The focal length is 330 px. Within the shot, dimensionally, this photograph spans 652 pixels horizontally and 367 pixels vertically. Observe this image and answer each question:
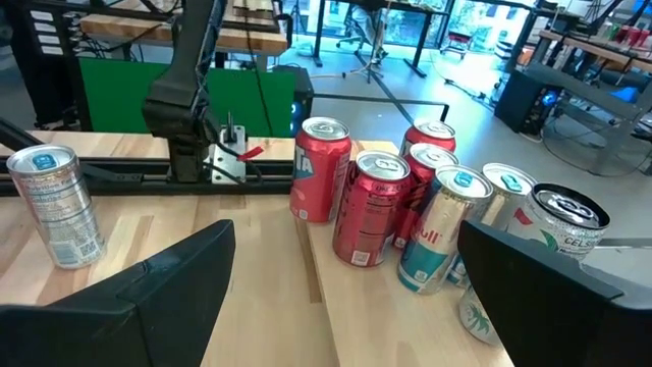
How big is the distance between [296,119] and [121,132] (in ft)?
2.714

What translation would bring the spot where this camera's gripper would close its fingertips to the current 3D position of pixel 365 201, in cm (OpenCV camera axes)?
(2.9, 0.2, 20.9)

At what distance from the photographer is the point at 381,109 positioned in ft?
10.472

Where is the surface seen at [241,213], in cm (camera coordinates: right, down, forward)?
(-12.0, 4.9, 48.6)

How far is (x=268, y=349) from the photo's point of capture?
32.8 cm

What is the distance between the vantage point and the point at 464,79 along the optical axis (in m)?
4.197

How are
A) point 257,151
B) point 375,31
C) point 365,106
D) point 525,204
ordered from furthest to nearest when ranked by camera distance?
1. point 375,31
2. point 365,106
3. point 257,151
4. point 525,204

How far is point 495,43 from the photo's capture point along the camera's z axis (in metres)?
4.699

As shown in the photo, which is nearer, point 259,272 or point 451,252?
point 451,252

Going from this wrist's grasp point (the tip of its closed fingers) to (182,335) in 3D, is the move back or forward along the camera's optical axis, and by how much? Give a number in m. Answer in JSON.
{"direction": "back", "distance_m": 0.035}

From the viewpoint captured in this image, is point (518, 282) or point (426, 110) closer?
point (518, 282)

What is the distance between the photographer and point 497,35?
4.634 m

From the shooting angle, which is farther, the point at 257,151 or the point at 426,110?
the point at 426,110

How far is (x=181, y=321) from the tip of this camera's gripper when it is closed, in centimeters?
5.7

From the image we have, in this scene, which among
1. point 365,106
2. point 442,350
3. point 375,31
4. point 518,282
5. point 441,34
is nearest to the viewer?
point 518,282

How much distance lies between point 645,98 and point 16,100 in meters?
4.456

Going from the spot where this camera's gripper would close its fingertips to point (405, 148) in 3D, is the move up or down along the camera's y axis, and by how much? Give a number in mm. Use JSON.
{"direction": "up", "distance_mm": 59}

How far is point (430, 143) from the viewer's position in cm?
39.7

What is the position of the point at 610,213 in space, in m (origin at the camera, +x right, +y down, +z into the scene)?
(1.908, 0.222, 2.169)

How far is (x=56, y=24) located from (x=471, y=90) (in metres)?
3.807

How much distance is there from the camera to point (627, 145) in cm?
286.3

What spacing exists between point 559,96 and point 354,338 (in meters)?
3.455

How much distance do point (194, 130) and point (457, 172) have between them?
338 mm

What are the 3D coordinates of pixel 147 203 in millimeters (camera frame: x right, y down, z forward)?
(-256, 34, 477)

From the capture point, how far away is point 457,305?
0.345 metres

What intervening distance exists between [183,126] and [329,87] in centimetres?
318.4

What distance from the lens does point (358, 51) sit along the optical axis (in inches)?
181.68
